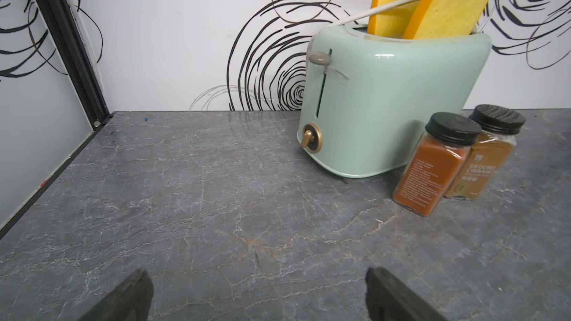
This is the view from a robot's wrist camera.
required end effector move to reach the mint toaster seen at <380, 82>:
Right by 121 millimeters, then up by 40 millimeters, then forward by 168 millimeters.
